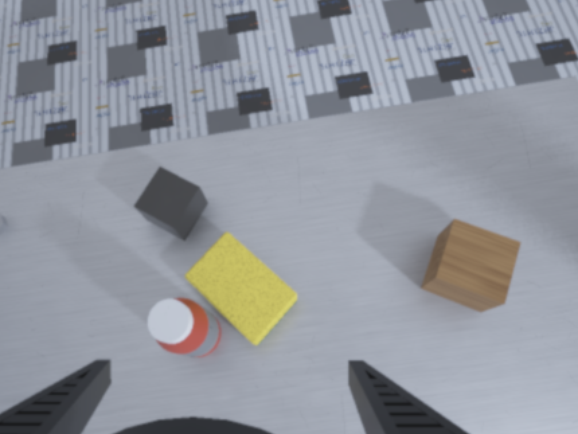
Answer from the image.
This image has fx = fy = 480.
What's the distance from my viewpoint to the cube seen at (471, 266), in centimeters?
41.0 cm

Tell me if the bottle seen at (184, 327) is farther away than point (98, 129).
nope

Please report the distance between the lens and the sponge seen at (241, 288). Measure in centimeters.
43.4 cm

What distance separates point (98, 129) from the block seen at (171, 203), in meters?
1.102 m

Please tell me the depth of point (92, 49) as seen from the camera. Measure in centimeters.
149.8 cm

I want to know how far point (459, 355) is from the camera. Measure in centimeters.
44.1 cm

